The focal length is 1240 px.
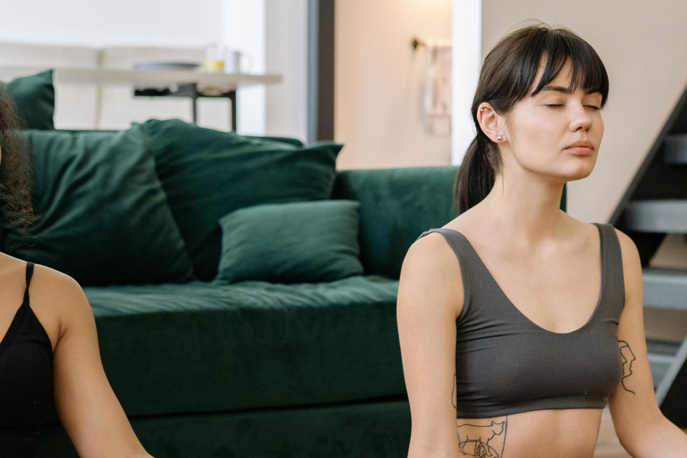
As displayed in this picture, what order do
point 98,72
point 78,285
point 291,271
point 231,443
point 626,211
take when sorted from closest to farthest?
point 78,285 < point 231,443 < point 291,271 < point 626,211 < point 98,72

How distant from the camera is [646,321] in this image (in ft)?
16.1

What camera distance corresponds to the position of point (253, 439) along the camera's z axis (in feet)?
8.26

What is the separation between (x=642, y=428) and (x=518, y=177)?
436 millimetres

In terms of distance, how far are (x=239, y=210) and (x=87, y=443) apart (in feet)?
5.36

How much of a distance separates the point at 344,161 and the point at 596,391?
5.10 m

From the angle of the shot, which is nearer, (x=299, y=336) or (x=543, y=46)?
(x=543, y=46)

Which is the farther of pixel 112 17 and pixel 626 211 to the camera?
pixel 112 17

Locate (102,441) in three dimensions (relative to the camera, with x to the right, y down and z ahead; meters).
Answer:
(-0.31, 0.27, 1.58)

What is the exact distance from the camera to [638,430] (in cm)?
192

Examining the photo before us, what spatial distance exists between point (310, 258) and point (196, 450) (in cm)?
70

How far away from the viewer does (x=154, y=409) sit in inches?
94.9

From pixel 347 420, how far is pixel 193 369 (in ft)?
1.23

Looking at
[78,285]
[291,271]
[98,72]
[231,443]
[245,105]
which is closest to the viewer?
[78,285]

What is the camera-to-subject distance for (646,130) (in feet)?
15.6

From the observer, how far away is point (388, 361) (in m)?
2.68

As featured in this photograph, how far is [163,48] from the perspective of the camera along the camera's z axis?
22.6 ft

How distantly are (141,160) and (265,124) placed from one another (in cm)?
352

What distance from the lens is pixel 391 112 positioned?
23.8 ft

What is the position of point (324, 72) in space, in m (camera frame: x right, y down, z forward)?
(-0.10, -0.82, 6.58)

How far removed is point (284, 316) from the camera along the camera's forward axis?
2569mm

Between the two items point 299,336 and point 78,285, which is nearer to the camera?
point 78,285

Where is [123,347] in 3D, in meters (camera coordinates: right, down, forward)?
(-0.43, 0.23, 2.39)
